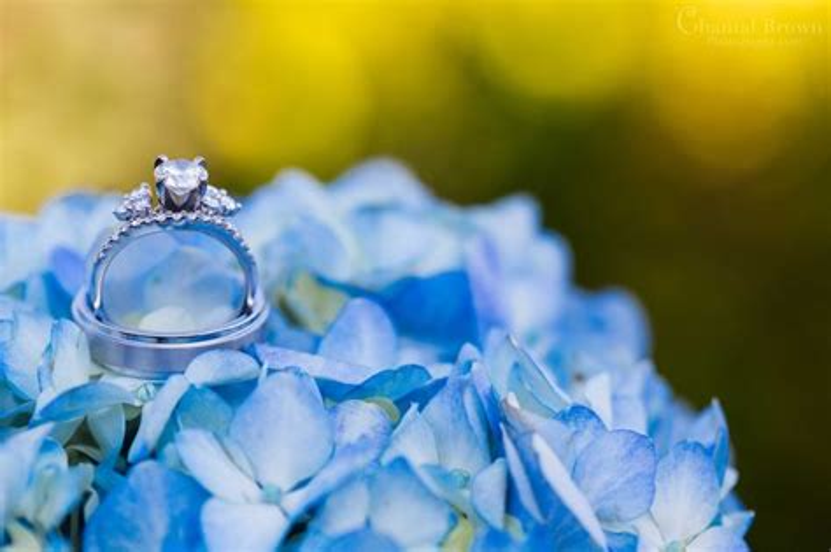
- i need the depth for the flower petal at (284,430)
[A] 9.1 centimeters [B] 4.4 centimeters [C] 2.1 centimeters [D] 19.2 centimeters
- [D] 19.2 centimeters
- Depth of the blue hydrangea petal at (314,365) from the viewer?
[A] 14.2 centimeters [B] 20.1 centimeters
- [B] 20.1 centimeters
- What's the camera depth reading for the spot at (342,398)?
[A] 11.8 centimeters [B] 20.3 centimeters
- [B] 20.3 centimeters
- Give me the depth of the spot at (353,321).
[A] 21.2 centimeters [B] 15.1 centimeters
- [A] 21.2 centimeters
